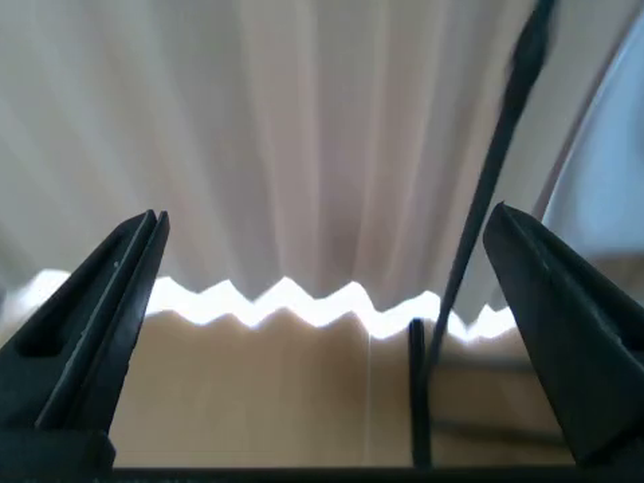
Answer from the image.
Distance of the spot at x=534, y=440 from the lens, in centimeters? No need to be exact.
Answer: Depth: 100 centimeters.
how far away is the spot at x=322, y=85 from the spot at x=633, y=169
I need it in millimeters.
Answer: Around 456 millimeters, point to point.
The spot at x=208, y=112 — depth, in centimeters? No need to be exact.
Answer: 79 centimeters or so.
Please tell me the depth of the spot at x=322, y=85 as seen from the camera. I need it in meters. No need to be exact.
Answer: Somewhere near 0.69 meters.
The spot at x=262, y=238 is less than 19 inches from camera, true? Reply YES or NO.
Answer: NO
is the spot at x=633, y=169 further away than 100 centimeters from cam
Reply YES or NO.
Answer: NO
